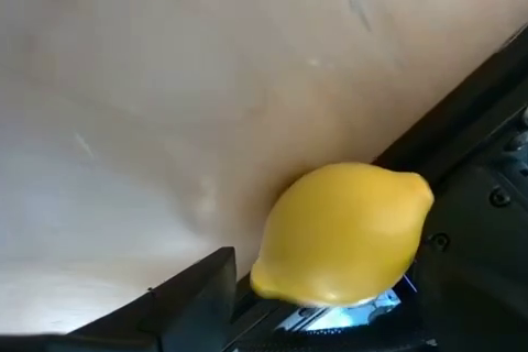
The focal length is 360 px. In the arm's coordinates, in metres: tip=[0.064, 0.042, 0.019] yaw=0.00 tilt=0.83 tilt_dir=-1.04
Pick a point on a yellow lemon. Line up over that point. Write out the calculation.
Yellow lemon: at (343, 233)
Spot straight below the gripper: (324, 260)
Offset right in the image ≈ 0.007 m
Offset up in the image ≈ 0.008 m
Image right, in the arm's axes = (cos(yaw), sin(yaw)) = (cos(0.00), sin(0.00)) = (1.000, 0.000)
Image up, in the arm's axes = (-sin(yaw), cos(yaw)) = (0.000, 1.000)
Move = offset right × image right + offset up × image up = 0.007 × (1.000, 0.000) + 0.008 × (0.000, 1.000) = (0.007, 0.008) m
New position = tip + move = (0.064, 0.042) + (0.007, 0.008) = (0.071, 0.050) m
Distance to move = √(0.007² + 0.008²) = 0.011 m
Lined up already (within 0.02 m)? 0.011 < 0.02, so yes
